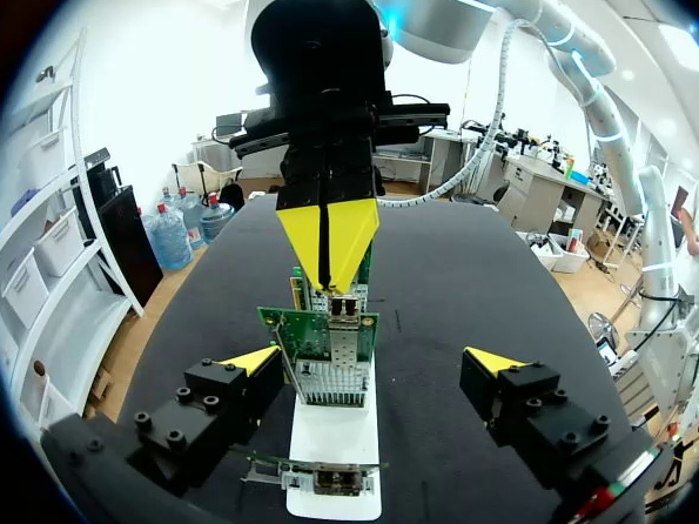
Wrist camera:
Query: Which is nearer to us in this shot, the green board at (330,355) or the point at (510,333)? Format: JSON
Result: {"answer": "green board at (330,355)"}
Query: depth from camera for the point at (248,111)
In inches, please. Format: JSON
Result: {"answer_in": 98.3}
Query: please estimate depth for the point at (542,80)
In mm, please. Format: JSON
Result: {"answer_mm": 1682}
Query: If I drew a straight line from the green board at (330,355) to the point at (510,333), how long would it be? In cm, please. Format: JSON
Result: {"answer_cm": 27.7}
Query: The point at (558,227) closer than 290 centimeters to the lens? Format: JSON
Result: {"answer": true}
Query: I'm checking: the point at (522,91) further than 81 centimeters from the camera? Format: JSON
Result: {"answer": true}
